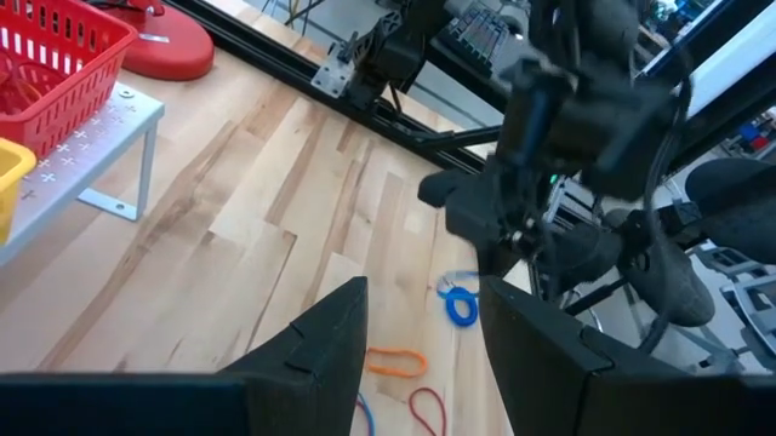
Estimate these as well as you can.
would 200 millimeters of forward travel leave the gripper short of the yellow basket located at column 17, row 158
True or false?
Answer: false
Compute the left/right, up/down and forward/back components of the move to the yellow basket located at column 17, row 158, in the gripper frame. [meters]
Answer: 0.171 meters to the left, 0.024 meters up and 0.070 meters forward
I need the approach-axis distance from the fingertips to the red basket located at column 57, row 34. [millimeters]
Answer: 177 millimeters
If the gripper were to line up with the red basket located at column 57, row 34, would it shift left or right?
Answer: left
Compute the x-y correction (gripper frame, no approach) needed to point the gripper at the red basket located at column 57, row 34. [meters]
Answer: 0.224 meters to the left and 0.083 meters up
